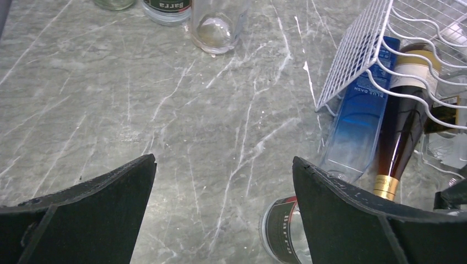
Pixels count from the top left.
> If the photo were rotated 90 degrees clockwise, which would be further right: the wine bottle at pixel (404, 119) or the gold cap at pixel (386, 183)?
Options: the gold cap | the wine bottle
the wine bottle
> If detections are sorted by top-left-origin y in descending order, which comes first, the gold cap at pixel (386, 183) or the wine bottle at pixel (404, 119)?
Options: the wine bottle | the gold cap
the gold cap
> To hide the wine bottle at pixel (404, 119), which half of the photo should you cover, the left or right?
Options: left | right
right
